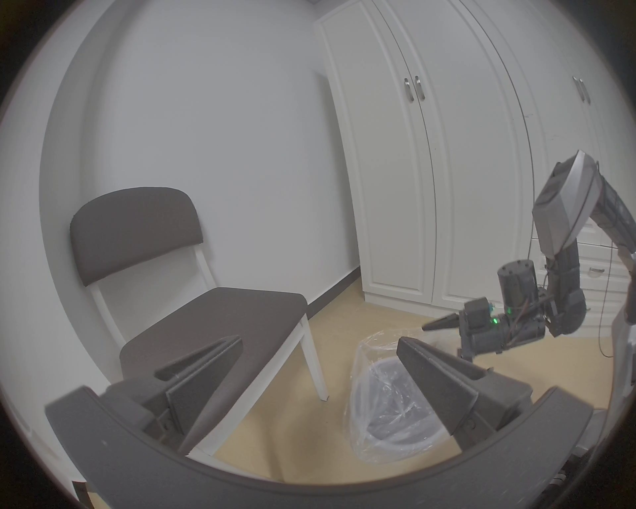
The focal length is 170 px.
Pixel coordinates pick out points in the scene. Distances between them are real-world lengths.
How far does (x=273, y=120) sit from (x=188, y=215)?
61.9cm

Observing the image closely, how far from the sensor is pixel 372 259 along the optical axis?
896mm

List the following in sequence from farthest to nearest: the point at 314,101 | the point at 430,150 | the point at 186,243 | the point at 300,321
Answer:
the point at 314,101
the point at 430,150
the point at 186,243
the point at 300,321

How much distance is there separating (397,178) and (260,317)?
2.395 feet

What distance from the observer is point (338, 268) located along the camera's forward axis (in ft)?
3.82

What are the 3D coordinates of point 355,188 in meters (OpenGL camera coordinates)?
(0.188, 0.331, -0.816)

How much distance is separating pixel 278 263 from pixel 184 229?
445 millimetres

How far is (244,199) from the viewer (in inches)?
25.84

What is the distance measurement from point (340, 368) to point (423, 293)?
0.53 m

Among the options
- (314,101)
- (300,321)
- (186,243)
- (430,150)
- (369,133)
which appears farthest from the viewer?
(314,101)

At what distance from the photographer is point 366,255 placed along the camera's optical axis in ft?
3.00

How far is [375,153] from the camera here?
2.242 feet

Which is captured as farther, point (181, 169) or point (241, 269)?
point (241, 269)

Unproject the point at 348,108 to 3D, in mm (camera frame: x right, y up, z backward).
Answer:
(150, 711, -667)

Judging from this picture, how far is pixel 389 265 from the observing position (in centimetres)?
83.8

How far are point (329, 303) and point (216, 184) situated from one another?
36.10 inches

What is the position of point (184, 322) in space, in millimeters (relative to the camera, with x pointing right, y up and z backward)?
(-321, -163, -334)

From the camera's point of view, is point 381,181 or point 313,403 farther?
point 381,181

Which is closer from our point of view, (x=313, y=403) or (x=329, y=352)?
(x=313, y=403)

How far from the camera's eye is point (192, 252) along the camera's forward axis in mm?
509

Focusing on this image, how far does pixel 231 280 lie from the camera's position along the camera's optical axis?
643mm

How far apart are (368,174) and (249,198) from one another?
1.798 feet

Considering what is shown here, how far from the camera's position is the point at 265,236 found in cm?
74.4
